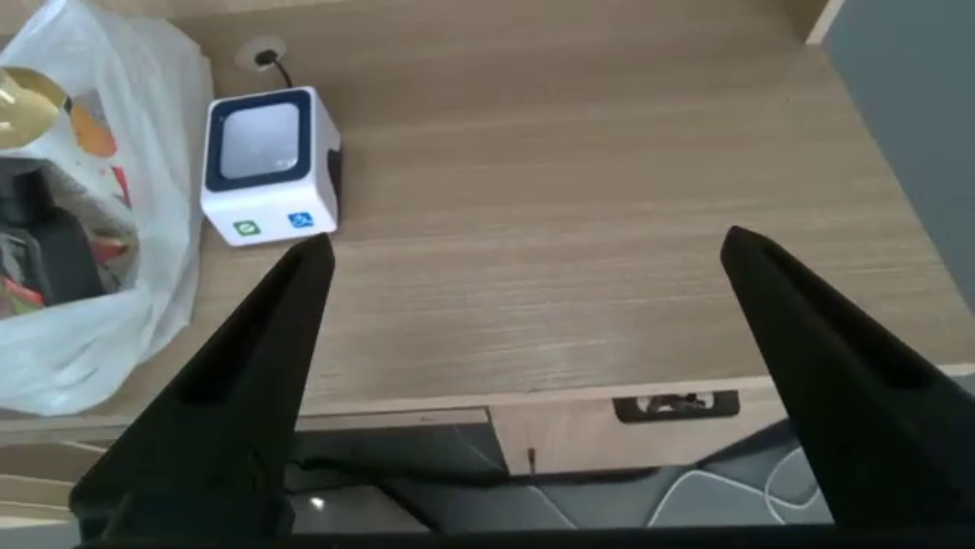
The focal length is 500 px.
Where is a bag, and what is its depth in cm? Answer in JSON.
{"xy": [116, 58], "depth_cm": 40.4}
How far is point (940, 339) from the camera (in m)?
0.361
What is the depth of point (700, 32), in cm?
51.7
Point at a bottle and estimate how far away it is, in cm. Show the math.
Location: (49, 267)
Edges: (24, 161), (56, 304)
Apparent span = √((56 − 24)² + (304 − 161)²) = 147 px
Physical span ≈ 10.0 cm
Distance from the camera = focal length × physical span / apparent span = 500 × 10.0 / 147 = 34.0 cm
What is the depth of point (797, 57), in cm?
49.9
